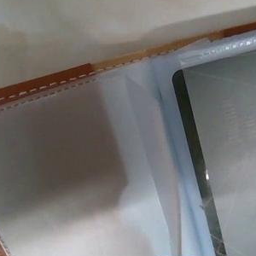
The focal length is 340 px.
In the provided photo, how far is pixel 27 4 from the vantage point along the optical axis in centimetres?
11.3

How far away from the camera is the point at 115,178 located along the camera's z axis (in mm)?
120

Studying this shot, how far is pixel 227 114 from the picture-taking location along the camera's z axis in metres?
0.105

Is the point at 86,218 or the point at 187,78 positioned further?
the point at 86,218

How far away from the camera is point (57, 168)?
0.121m

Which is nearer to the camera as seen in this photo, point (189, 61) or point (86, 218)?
point (189, 61)

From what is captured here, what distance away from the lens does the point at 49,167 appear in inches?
4.75

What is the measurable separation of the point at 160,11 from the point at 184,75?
0.023 metres

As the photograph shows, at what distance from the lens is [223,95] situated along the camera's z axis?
4.09 inches

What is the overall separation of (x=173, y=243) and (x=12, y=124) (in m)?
0.072

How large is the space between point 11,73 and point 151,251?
81mm

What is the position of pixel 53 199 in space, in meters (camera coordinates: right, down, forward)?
(-0.026, 0.026, 0.124)

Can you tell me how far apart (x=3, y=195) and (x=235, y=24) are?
0.324ft

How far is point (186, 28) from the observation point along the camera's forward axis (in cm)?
11.0

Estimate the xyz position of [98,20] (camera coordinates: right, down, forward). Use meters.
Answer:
(-0.009, -0.034, 0.112)

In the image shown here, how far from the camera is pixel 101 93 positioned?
0.113 metres
